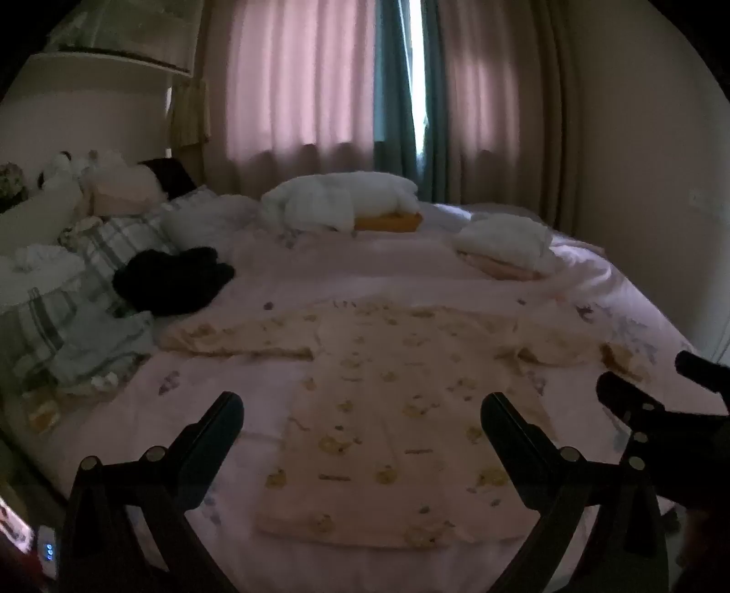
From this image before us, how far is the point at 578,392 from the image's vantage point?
331 millimetres

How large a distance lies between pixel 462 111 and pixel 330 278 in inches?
50.87

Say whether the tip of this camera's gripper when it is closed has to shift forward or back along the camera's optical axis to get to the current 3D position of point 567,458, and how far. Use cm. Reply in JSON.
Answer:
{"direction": "back", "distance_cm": 7.4}

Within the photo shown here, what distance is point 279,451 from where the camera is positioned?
0.245 meters

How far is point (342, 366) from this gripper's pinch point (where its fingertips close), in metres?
0.239

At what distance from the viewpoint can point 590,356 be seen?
0.387 metres

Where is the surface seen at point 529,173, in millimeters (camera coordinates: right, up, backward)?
(971, 823, -1311)

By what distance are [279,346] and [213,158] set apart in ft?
5.231

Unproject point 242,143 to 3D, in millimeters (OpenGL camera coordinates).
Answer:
(-738, 1011, -1342)

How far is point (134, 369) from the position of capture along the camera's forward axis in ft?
1.178

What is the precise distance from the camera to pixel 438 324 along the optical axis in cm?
45.7

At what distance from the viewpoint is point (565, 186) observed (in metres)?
1.342

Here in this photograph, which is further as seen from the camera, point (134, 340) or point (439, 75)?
point (439, 75)

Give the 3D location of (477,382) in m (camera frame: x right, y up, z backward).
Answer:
(0.142, -0.089, -0.332)

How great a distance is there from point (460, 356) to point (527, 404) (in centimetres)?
12.2

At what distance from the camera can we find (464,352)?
387mm

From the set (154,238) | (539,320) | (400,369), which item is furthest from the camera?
(154,238)

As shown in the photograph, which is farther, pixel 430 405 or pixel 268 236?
pixel 268 236

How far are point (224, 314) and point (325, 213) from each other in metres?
0.423

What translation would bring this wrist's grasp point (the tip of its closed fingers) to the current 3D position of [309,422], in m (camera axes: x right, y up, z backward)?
(-0.059, -0.082, -0.148)

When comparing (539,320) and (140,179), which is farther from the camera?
(140,179)

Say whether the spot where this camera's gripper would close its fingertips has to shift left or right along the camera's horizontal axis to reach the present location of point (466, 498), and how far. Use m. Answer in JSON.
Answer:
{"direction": "right", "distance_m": 0.090}

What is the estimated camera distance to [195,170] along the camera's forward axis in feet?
4.461

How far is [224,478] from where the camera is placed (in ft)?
0.704

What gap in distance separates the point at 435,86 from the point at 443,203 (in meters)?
0.692

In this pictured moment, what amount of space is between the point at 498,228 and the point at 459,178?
820 mm

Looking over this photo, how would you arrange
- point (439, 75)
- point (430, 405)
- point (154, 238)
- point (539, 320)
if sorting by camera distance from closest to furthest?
point (430, 405), point (539, 320), point (154, 238), point (439, 75)
